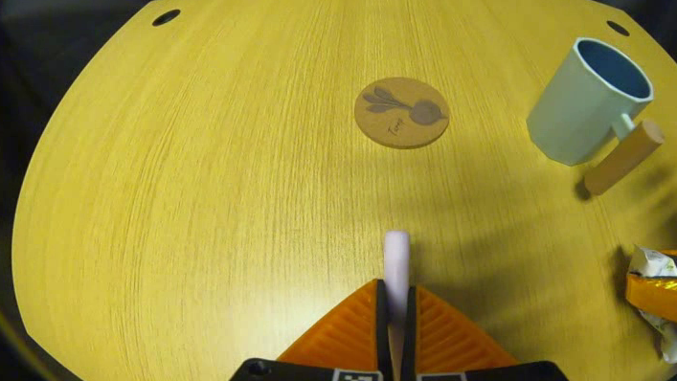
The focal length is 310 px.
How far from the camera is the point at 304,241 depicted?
0.197 metres

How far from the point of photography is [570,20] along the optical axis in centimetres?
32.3

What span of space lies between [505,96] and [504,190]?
117mm

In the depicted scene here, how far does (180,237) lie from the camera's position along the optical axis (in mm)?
205

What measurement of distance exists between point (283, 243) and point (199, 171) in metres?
0.100

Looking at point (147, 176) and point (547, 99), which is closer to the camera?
point (547, 99)

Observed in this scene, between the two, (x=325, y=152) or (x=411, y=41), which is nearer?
(x=325, y=152)

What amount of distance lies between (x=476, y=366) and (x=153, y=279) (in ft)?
0.707

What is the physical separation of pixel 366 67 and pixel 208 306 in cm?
26.7

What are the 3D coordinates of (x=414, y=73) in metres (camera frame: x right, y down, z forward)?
(0.069, -0.127, 0.265)

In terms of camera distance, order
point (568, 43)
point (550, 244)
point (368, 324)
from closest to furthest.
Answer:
1. point (368, 324)
2. point (550, 244)
3. point (568, 43)

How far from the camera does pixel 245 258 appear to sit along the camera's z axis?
0.195m

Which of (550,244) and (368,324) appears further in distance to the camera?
(550,244)

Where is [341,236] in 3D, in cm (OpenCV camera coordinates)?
(0.1, 3.4, 19.7)

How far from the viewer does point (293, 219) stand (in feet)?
0.674

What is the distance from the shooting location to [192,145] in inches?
9.66

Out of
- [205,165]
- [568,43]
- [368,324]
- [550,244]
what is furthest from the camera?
[568,43]

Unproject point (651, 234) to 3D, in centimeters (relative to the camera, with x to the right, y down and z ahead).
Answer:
(26.6, 5.4, 15.9)

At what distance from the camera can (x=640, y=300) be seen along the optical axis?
115 millimetres

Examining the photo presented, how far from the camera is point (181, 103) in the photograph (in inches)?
10.78

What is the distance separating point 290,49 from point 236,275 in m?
0.260

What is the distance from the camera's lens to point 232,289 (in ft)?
0.608

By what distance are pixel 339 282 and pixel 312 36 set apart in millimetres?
293
